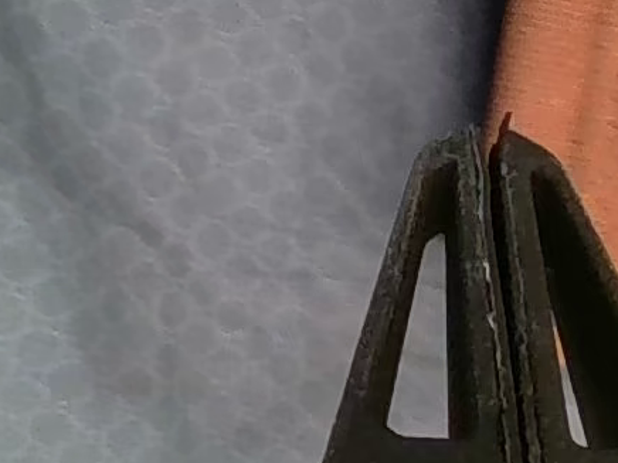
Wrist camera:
Input: Distance of point (254, 19) relative to point (67, 218) in inches? Return JSON.
Output: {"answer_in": 1.9}
Input: Along the viewing direction, how far away is point (67, 218) in inches? Return JSON.
Output: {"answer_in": 6.4}
Input: How far does point (102, 339) lie from the point of view of this shot in inches? Return JSON.
Output: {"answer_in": 6.6}
